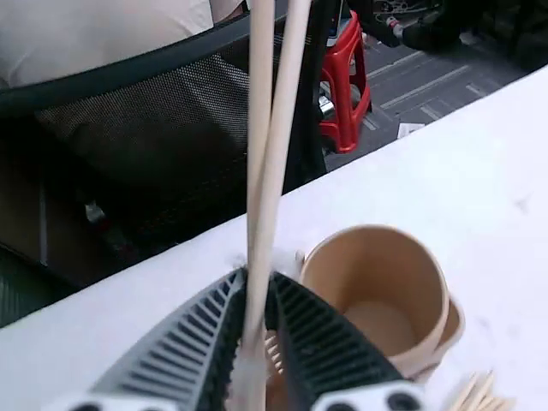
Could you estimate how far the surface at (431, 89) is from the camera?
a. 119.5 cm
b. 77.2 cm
a. 119.5 cm
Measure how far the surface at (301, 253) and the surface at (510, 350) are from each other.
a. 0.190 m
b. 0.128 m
a. 0.190 m
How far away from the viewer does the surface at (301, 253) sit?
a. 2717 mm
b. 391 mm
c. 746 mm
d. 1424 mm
b. 391 mm
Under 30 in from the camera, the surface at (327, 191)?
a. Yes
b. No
a. Yes
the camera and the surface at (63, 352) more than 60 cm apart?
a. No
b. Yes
a. No
